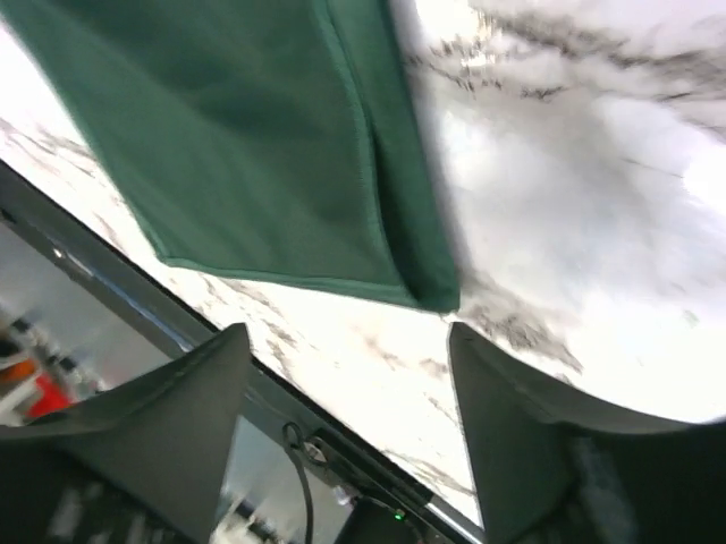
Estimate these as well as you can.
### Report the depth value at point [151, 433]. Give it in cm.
7.8 centimeters, roughly.

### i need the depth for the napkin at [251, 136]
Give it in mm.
Approximately 204 millimeters.

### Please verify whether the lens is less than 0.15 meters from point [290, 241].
No.

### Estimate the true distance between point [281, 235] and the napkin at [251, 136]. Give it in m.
~0.055 meters

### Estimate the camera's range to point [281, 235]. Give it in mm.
It's roughly 239 millimeters from the lens.

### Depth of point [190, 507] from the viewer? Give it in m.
Roughly 0.094 meters from the viewpoint.

